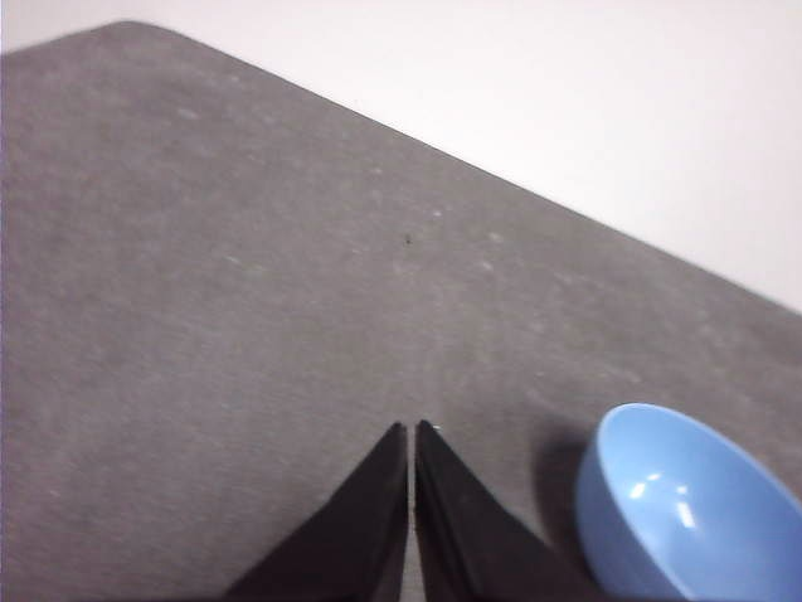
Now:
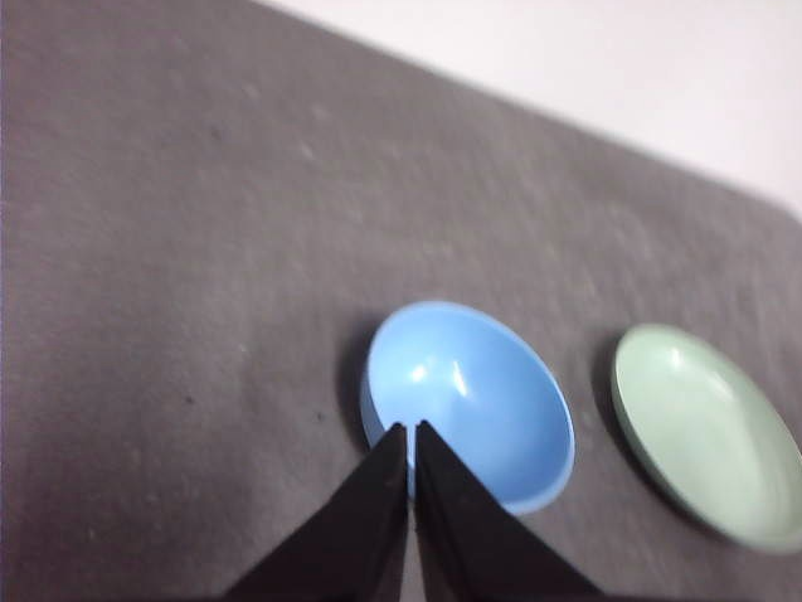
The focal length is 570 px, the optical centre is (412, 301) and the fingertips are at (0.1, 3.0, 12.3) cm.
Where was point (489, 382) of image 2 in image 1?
[724, 516]
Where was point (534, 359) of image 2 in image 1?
[779, 490]
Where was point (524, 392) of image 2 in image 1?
[773, 532]
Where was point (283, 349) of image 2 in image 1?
[477, 437]
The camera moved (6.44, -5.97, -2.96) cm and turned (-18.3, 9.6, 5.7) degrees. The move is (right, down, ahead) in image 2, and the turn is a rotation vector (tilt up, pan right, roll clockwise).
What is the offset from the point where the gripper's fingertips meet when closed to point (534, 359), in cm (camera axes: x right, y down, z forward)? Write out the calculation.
In image 1: (779, 490)
Lens distortion: small
Without the rotation = (779, 490) rotated by (18.3, -9.6, -5.7) degrees = (651, 266)
Parallax in x = 651 − 534 = 117 px
Pixels from centre = 651 − 412 = 239 px
Depth = (focal length × move right − pixels from centre × move ahead) / parallax = (570 × 6.44 − 239 × (-2.96)) / 117 = (3670.8 − (-707.44)) / 117 = 4378.24 / 117 = 37.4 cm
Right of the camera = (x − centre x) × depth / focal length = (534 − 412) × 37.4 / 570 = 8.0 cm
Down from the camera = (y − centre y) × depth / focal length = (359 − 301) × 37.4 / 570 = 3.8 cm
Offset = (right, down, depth) − fingertips = (8.0, 3.8, 37.4) − (0.1, 3.0, 12.3) = (7.9, 0.8, 25.1) cm
Between the fingers? no
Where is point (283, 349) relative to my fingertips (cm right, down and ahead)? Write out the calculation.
In image 1: (477, 437)
Lens distortion: small
Without the rotation = (477, 437) rotated by (18.3, -9.6, -5.7) degrees = (384, 250)
Parallax in x = 384 − 283 = 101 px
Pixels from centre = 384 − 412 = -28 px
Depth = (focal length × move right − pixels from centre × move ahead) / parallax = (570 × 6.44 − (-28) × (-2.96)) / 101 = (3670.8 − 82.88) / 101 = 3587.92 / 101 = 35.5 cm
Right of the camera = (x − centre x) × depth / focal length = (283 − 412) × 35.5 / 570 = -8.0 cm
Down from the camera = (y − centre y) × depth / focal length = (349 − 301) × 35.5 / 570 = 3.0 cm
Offset = (right, down, depth) − fingertips = (-8.0, 3.0, 35.5) − (0.1, 3.0, 12.3) = (-8.1, 0.0, 23.2) cm
Between the fingers? no
